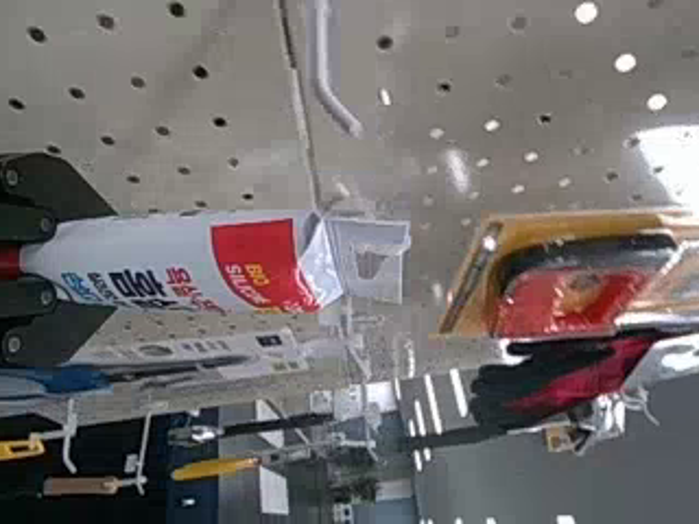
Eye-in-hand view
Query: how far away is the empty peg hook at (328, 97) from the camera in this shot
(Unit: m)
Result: Maybe 0.229 meters.
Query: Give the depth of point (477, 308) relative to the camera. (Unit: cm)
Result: It's about 26.5 centimeters away.
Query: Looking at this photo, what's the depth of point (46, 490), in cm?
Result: Around 55.1 centimeters.
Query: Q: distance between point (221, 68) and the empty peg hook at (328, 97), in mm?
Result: About 52 millimeters apart.
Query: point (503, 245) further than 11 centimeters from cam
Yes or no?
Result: Yes
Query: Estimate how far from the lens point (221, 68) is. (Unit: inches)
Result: The depth is 8.2 inches.
